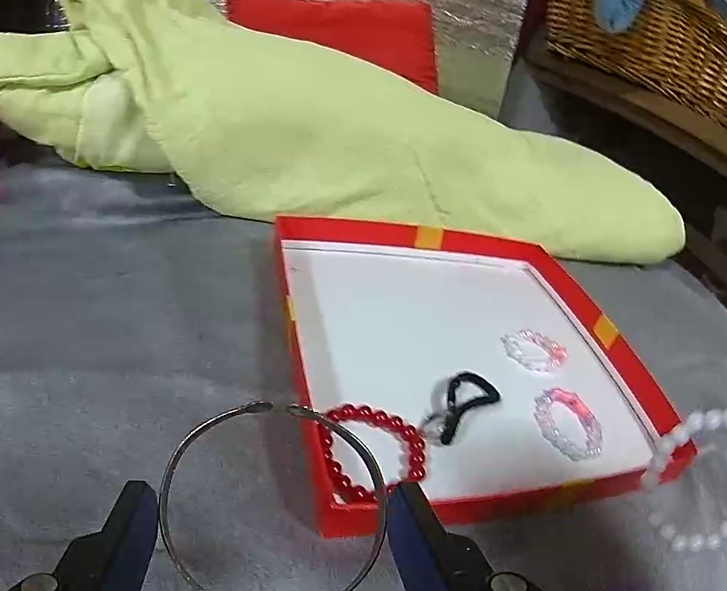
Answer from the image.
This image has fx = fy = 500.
### i need the depth for the point at <77, 54>
Use a full sentence.
In this image, the depth of the point at <77, 54> is roughly 36.5 cm.

### Can you tell me which is farther away, the point at <58, 119> or the red tray located at <476, 511>? Use a full sentence. (Use null if it's out of view.)
In this photo, of the point at <58, 119> and the red tray located at <476, 511>, the more distant one is the point at <58, 119>.

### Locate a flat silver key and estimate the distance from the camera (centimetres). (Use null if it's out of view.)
null

